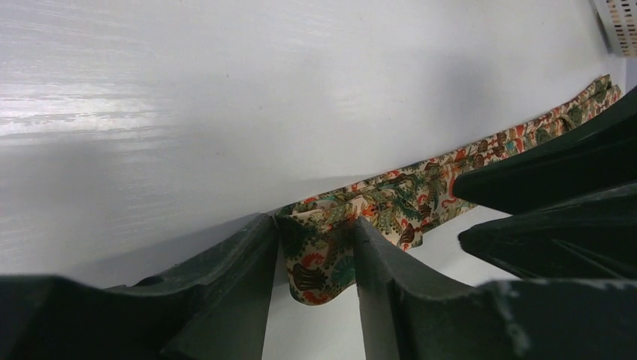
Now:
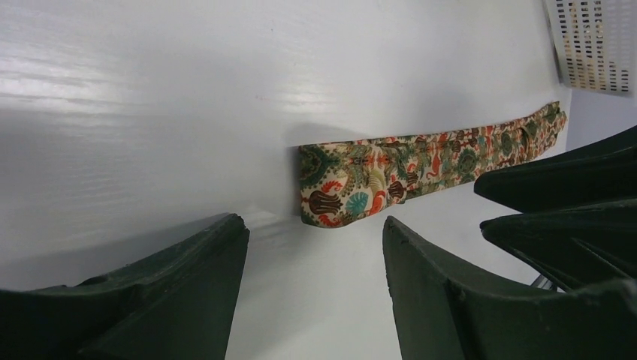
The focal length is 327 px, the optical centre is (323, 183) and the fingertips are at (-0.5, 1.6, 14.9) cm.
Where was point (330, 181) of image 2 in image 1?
[310, 254]
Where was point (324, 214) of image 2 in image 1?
[308, 290]
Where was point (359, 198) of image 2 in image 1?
[346, 264]
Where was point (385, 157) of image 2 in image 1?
[372, 207]
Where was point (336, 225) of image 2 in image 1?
[323, 301]
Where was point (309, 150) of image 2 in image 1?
[282, 220]
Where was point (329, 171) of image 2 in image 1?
[307, 243]
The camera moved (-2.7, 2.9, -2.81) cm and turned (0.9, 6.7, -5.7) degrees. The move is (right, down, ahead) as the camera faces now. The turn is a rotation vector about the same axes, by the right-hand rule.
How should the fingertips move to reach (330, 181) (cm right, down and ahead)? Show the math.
In image 1: (310, 254)
Lens distortion: small
Without the rotation = (310, 254) rotated by (-0.9, -6.7, 5.7) degrees = (264, 257)
Parallax in y = 257 - 181 = 76 px
Pixels from centre = 257 - 183 = 74 px
Depth = (focal length * move down - pixels from centre * move ahead) / parallax = (327 * 2.9 - 74 * (-2.81)) / 76 = (948.3 - (-207.94)) / 76 = 1156.24 / 76 = 15.2 cm
Right of the camera = (x - centre x) * depth / focal length = (330 - 323) * 15.2 / 327 = 0.3 cm
Down from the camera = (y - centre y) * depth / focal length = (181 - 183) * 15.2 / 327 = -0.1 cm
Offset = (right, down, depth) - fingertips = (0.3, -0.1, 15.2) - (-0.5, 1.6, 14.9) = (0.8, -1.7, 0.3) cm
Between the fingers? no
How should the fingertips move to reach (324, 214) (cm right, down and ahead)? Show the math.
In image 1: (308, 290)
Lens distortion: small
Without the rotation = (308, 290) rotated by (-0.9, -6.7, 5.7) degrees = (258, 293)
Parallax in y = 293 - 214 = 79 px
Pixels from centre = 293 - 183 = 110 px
Depth = (focal length * move down - pixels from centre * move ahead) / parallax = (327 * 2.9 - 110 * (-2.81)) / 79 = (948.3 - (-309.1)) / 79 = 1257.4 / 79 = 15.9 cm
Right of the camera = (x - centre x) * depth / focal length = (324 - 323) * 15.9 / 327 = 0.0 cm
Down from the camera = (y - centre y) * depth / focal length = (214 - 183) * 15.9 / 327 = 1.5 cm
Offset = (right, down, depth) - fingertips = (0.0, 1.5, 15.9) - (-0.5, 1.6, 14.9) = (0.5, -0.1, 1.0) cm
Between the fingers? maybe
